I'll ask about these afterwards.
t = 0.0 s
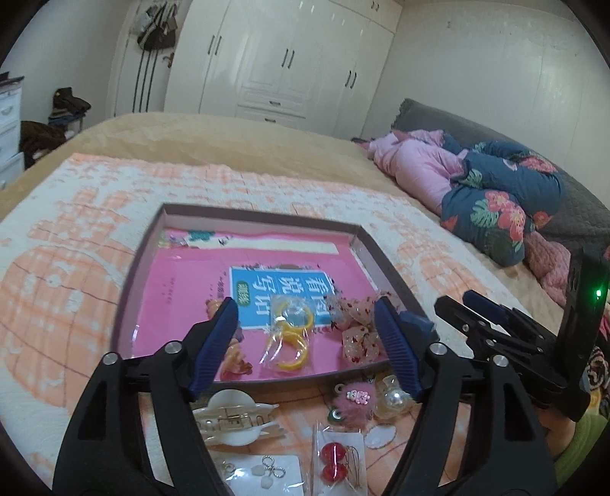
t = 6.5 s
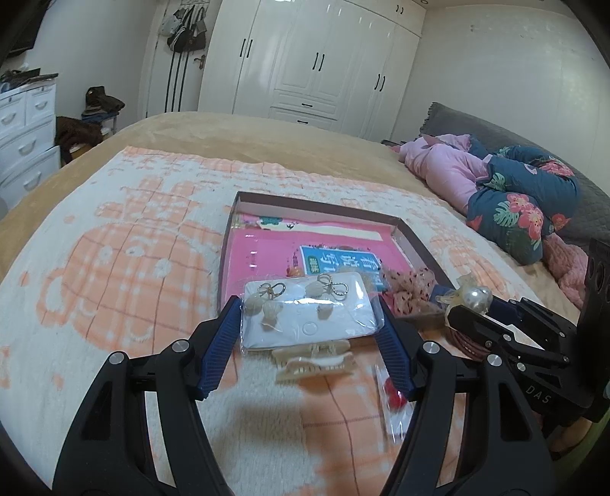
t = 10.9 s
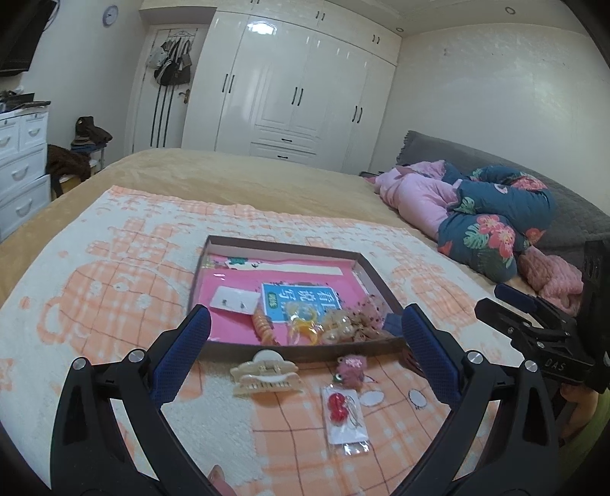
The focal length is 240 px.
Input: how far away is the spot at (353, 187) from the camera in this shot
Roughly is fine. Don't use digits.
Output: Fifty-seven inches
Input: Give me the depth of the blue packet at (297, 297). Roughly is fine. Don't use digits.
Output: Fourteen inches
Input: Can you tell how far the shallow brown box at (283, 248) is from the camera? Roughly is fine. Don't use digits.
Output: Seventeen inches
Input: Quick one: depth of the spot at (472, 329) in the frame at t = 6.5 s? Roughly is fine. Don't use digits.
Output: Five inches
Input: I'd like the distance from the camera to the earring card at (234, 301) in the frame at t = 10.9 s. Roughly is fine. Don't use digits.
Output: Twelve inches
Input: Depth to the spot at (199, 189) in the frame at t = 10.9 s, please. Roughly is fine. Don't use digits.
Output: Twenty-eight inches
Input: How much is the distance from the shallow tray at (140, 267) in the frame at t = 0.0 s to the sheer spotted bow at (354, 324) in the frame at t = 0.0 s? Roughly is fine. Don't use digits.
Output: Nine inches
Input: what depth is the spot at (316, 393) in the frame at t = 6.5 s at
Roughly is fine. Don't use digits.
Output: Seven inches
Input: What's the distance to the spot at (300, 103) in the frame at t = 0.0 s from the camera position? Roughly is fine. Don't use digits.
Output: Ninety-one inches
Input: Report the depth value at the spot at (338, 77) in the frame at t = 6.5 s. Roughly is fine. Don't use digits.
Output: Eighty-five inches
